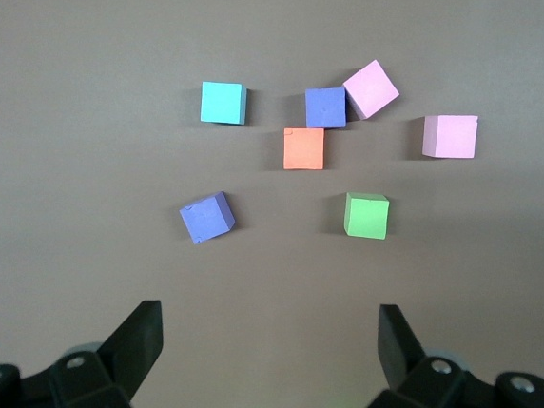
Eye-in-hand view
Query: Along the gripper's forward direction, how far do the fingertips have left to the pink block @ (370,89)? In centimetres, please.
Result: 39.9
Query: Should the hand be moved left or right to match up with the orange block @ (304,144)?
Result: right
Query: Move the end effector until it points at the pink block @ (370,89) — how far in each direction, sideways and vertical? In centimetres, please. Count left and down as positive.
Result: [-12.3, -16.7]
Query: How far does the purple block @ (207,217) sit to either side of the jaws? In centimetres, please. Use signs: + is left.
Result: 12.6
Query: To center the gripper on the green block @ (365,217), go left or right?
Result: right
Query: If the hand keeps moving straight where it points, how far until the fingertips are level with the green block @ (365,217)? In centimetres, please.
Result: 40.7
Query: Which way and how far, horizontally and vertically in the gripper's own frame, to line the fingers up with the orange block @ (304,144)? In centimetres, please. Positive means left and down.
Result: [-2.6, -8.7]
